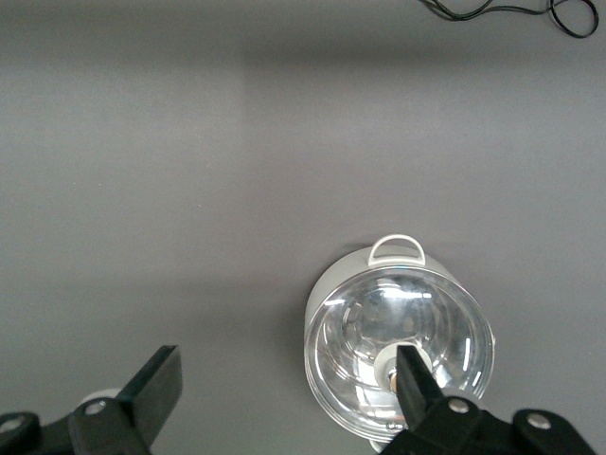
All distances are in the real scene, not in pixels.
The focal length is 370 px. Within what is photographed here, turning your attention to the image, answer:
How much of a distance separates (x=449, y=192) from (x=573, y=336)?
1.034 ft

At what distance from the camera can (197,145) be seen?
56.7 cm

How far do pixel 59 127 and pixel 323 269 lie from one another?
47.3cm

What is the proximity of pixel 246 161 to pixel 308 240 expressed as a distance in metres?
0.15

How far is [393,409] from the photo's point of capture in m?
0.50

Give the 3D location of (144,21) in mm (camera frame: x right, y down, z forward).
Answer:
(-241, -310, 543)

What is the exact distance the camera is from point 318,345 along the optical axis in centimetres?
48.4

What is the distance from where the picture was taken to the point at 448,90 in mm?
541

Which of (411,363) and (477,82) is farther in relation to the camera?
(477,82)

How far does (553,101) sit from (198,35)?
1.760 ft

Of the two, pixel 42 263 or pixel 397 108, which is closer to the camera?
pixel 397 108

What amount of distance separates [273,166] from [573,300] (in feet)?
1.71

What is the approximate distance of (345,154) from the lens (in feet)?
1.84

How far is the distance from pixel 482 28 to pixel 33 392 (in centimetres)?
94.3

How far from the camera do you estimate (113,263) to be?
1.969 feet

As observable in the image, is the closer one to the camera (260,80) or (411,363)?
(411,363)

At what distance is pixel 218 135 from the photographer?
56.3 cm

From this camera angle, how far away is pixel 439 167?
0.56 metres

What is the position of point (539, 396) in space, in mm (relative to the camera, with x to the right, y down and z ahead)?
(390, 280, 606)

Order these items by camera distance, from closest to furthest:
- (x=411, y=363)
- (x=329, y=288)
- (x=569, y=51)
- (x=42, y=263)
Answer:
(x=411, y=363), (x=329, y=288), (x=569, y=51), (x=42, y=263)

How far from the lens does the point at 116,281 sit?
1.982 feet

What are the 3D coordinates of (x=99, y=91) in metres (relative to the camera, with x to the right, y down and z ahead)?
(-0.317, -0.212, 0.560)

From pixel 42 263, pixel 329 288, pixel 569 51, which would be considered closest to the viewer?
pixel 329 288
